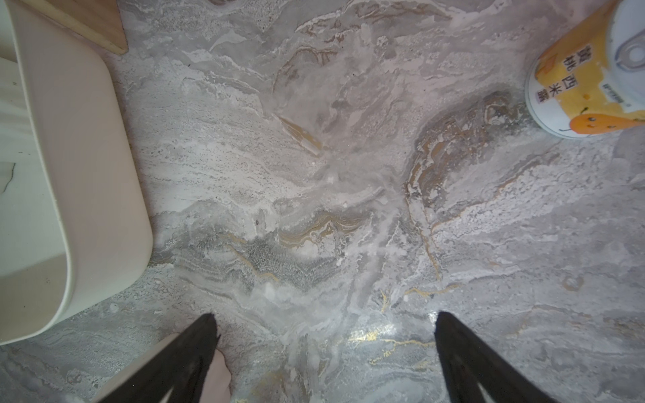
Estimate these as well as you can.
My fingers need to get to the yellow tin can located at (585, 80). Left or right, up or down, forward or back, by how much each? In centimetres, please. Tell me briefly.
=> About 16 centimeters right, 9 centimeters up and 9 centimeters forward.
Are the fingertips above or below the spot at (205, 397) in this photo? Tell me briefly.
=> In the photo, the fingertips are above the spot at (205, 397).
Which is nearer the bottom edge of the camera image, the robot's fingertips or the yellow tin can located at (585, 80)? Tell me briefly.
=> The robot's fingertips are closer to the bottom edge than the yellow tin can located at (585, 80).
